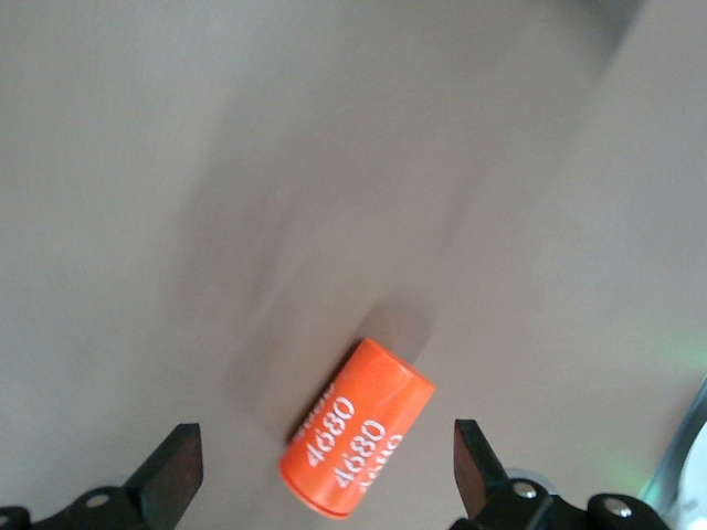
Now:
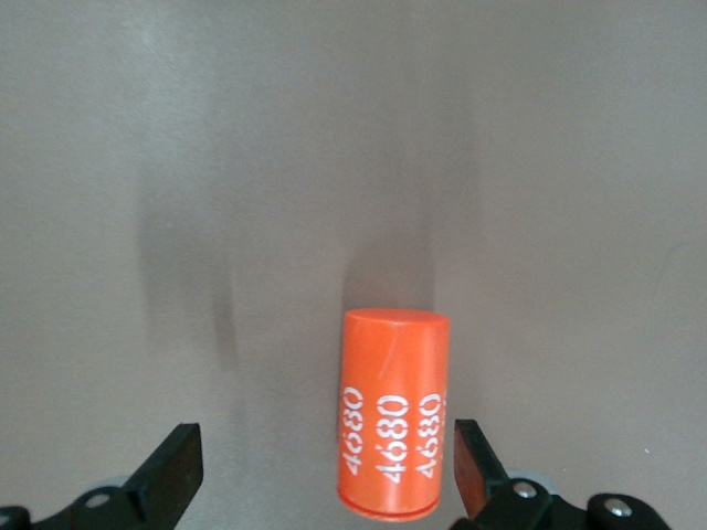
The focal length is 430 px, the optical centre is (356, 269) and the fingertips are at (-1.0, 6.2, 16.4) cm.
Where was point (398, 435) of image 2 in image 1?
[364, 453]
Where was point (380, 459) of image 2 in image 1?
[340, 464]
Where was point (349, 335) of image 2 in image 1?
[365, 361]
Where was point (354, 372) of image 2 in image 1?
[355, 390]
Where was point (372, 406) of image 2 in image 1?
[358, 423]
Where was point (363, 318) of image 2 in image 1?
[386, 355]
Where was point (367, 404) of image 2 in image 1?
[354, 419]
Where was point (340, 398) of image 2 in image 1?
[328, 402]
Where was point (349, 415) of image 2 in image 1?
[333, 419]
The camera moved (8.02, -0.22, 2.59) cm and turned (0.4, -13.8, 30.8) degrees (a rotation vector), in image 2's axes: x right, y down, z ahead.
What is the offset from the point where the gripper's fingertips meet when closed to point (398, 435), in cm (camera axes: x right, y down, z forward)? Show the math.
Match in image 1: (364, 453)
Lens distortion: small
Without the rotation = (364, 453) rotated by (-0.4, 13.8, -30.8) degrees = (567, 408)
Parallax in x = 567 - 398 = 169 px
Pixels from centre = 567 - 356 = 211 px
Depth = (focal length · move right - pixels from centre · move ahead) / parallax = (430 · 8.02 - 211 · 2.59) / 169 = (3448.6 - 546.49) / 169 = 2902.11 / 169 = 17.2 cm
Right of the camera = (x - centre x) · depth / focal length = (398 - 356) · 17.2 / 430 = 1.7 cm
Down from the camera = (y - centre y) · depth / focal length = (435 - 269) · 17.2 / 430 = 6.6 cm
From the fingertips = (right, down, depth) - fingertips = (1.7, 6.6, 17.2) - (-1.0, 6.2, 16.4) = (2.7, 0.4, 0.8) cm
Is that point where the fingertips would close? maybe
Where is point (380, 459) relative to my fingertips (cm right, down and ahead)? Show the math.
Match in image 1: (340, 464)
Lens distortion: small
Without the rotation = (340, 464) rotated by (-0.4, 13.8, -30.8) degrees = (550, 429)
Parallax in x = 550 - 380 = 170 px
Pixels from centre = 550 - 356 = 194 px
Depth = (focal length · move right - pixels from centre · move ahead) / parallax = (430 · 8.02 - 194 · 2.59) / 170 = (3448.6 - 502.46) / 170 = 2946.14 / 170 = 17.3 cm
Right of the camera = (x - centre x) · depth / focal length = (380 - 356) · 17.3 / 430 = 1.0 cm
Down from the camera = (y - centre y) · depth / focal length = (459 - 269) · 17.3 / 430 = 7.6 cm
From the fingertips = (right, down, depth) - fingertips = (1.0, 7.6, 17.3) - (-1.0, 6.2, 16.4) = (2.0, 1.4, 0.9) cm
Is that point where the fingertips would close? maybe
